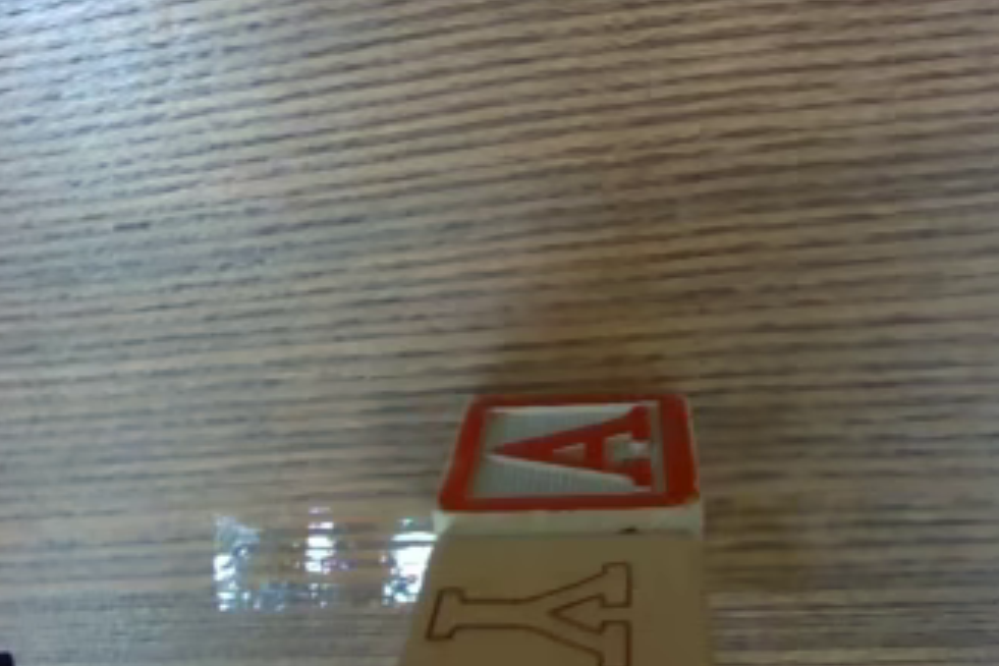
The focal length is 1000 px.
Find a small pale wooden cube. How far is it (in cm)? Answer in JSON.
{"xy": [560, 646], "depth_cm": 9.2}
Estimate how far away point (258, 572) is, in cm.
15.6
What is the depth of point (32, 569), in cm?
16.1
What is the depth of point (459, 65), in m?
0.121
